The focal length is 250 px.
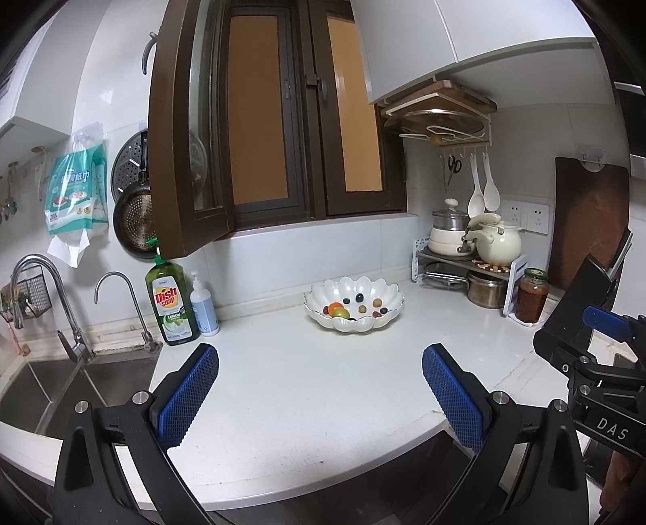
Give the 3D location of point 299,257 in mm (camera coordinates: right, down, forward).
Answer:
(-64, -54, 782)

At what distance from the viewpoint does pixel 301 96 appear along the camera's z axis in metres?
0.714

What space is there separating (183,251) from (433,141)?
0.731 meters

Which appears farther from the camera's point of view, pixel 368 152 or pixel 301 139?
pixel 368 152

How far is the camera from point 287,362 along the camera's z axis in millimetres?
528

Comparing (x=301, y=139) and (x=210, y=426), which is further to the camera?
(x=301, y=139)

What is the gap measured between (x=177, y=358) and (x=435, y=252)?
856 mm

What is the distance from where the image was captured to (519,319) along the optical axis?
54.3 cm

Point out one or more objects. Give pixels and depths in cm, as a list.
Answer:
- fruits (363,309): 70.6 cm
- white scalloped bowl (390,291): 72.9 cm
- countertop (307,388): 44.5 cm

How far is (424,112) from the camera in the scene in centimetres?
49.1

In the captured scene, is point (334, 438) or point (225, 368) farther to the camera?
point (225, 368)

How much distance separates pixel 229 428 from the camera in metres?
0.345

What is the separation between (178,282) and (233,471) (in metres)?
0.474

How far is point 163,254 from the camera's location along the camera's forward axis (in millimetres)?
397

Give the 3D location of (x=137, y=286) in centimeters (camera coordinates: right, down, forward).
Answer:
(-56.2, 3.8, 61.4)

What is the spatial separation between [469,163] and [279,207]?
68.9 cm

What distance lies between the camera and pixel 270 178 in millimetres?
827

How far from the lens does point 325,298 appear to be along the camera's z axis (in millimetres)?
772
